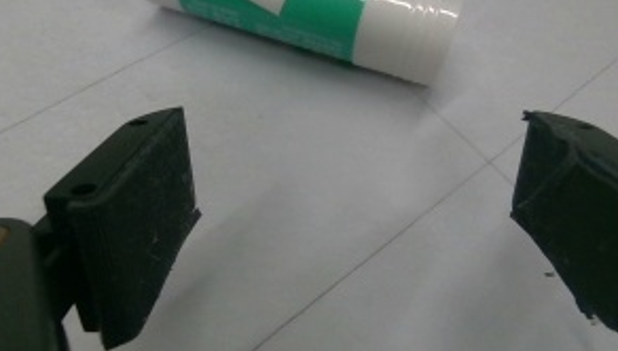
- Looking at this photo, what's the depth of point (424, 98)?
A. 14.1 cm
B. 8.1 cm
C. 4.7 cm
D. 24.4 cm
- A. 14.1 cm
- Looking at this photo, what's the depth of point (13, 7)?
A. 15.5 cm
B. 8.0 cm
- A. 15.5 cm
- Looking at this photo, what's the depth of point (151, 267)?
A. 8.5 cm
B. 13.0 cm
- A. 8.5 cm
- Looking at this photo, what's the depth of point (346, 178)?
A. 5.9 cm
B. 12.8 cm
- B. 12.8 cm
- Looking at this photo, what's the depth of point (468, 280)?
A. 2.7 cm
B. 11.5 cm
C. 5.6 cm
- B. 11.5 cm
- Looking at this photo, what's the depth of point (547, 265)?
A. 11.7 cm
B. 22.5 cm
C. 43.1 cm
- A. 11.7 cm
